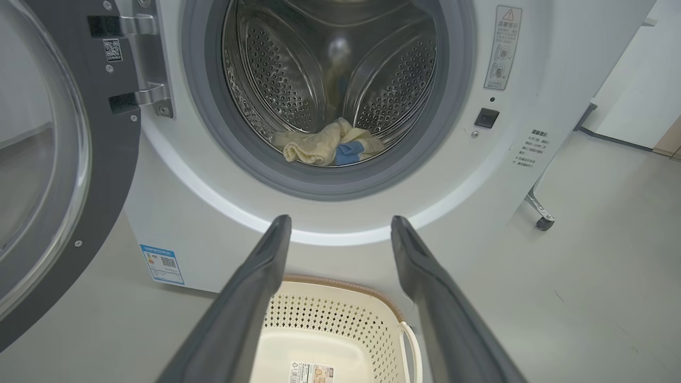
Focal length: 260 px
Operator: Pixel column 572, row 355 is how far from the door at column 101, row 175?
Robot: 0.900 metres
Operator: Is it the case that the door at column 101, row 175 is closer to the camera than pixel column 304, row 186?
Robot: yes
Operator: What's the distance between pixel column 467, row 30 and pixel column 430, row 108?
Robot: 0.084 metres
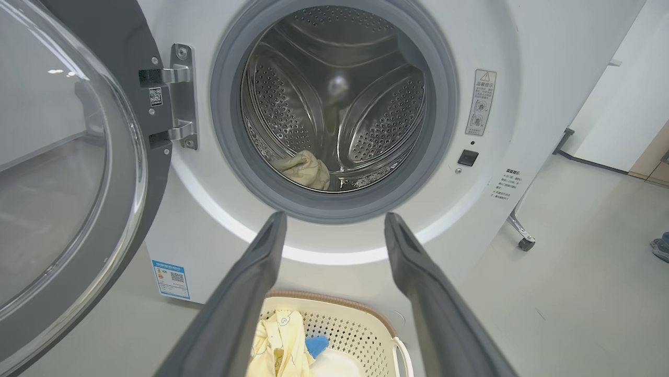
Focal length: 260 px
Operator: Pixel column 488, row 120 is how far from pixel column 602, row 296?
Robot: 0.981 metres
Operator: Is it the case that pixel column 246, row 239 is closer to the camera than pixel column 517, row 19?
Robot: no
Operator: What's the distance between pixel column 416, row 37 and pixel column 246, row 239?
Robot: 0.359 metres
